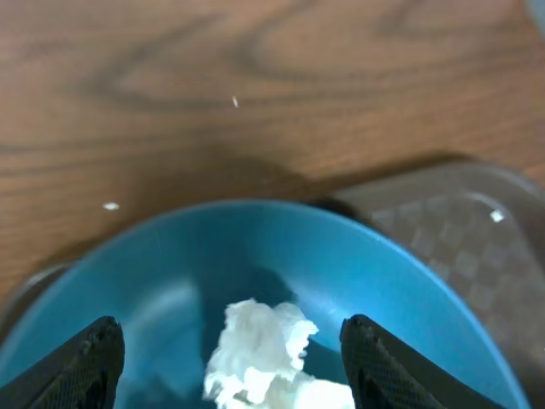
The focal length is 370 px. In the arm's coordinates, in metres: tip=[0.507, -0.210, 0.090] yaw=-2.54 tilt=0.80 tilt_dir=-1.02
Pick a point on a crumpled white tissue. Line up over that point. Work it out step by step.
Crumpled white tissue: at (261, 355)
Going straight down, the gripper lands at: (217, 335)
Gap right in the image ≈ 0.017 m
Gap up in the image ≈ -0.007 m
Image right, in the arm's axes = (cos(yaw), sin(yaw)) = (cos(-2.54), sin(-2.54)) = (-0.824, -0.566)
Image up, in the arm's axes = (-sin(yaw), cos(yaw)) = (0.566, -0.824)
Move = gap right × image right + gap up × image up = 0.017 × (-0.824, -0.566) + (-0.007) × (0.566, -0.824) = (-0.018, -0.004) m
New position = tip + move = (0.507, -0.210) + (-0.018, -0.004) = (0.489, -0.214) m
Length of the move = √((-0.018)² + (-0.004)²) = 0.018 m
Already lined up (within 0.02 m)? 0.018 < 0.02, so yes
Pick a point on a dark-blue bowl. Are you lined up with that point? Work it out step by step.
Dark-blue bowl: at (160, 267)
Going straight down, the gripper lands at: (217, 335)
Gap right in the image ≈ -0.028 m
Gap up in the image ≈ 0.030 m
Image right, in the arm's axes = (cos(yaw), sin(yaw)) = (cos(-2.54), sin(-2.54)) = (-0.824, -0.566)
Image up, in the arm's axes = (-sin(yaw), cos(yaw)) = (0.566, -0.824)
Move = gap right × image right + gap up × image up = -0.028 × (-0.824, -0.566) + 0.030 × (0.566, -0.824) = (0.040, -0.009) m
New position = tip + move = (0.507, -0.210) + (0.040, -0.009) = (0.547, -0.219) m
Length of the move = √(0.040² + (-0.009)²) = 0.041 m
Lined up (within 0.02 m)? 0.041 ≥ 0.02, so no
